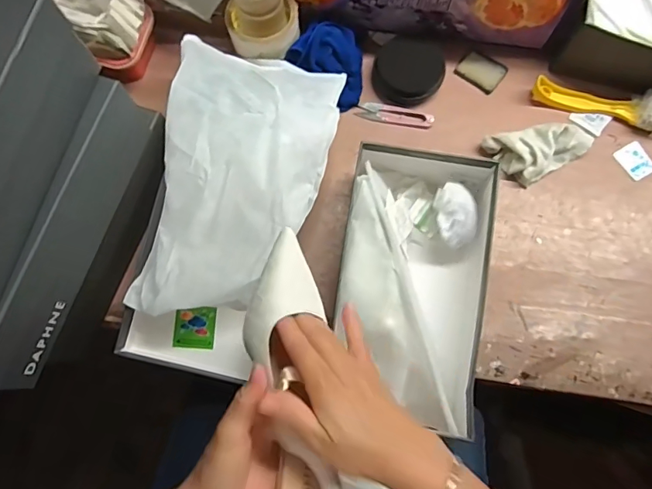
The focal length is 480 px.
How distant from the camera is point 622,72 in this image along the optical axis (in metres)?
0.649

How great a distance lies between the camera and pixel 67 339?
1.300 m

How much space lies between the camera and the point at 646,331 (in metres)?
0.558

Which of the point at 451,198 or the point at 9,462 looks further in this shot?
the point at 9,462

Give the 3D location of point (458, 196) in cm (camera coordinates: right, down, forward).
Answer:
(15.0, -5.4, 53.8)

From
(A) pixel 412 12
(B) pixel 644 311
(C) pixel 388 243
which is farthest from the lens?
(A) pixel 412 12

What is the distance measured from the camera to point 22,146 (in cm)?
37.3

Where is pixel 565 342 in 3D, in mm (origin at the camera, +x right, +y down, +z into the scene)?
(280, 114, 555)

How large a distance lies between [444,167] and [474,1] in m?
0.211

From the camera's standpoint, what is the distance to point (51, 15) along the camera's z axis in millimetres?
370

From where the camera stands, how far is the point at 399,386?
1.623ft

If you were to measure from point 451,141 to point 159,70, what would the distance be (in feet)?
1.393

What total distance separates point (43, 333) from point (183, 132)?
0.815ft

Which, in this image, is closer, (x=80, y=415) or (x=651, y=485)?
(x=651, y=485)

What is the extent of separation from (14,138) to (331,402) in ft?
1.028

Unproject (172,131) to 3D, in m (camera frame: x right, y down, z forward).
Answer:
(-0.172, -0.126, 0.532)

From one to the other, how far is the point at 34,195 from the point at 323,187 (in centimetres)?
32.5

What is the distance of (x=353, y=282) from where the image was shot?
1.640 ft

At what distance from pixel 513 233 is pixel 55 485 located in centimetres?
132.8

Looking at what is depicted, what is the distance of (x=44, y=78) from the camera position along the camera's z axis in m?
0.376

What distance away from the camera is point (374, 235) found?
1.683 feet

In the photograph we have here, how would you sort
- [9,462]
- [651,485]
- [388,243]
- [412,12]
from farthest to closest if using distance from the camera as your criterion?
1. [9,462]
2. [651,485]
3. [412,12]
4. [388,243]

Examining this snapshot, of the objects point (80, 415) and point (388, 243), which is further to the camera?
point (80, 415)
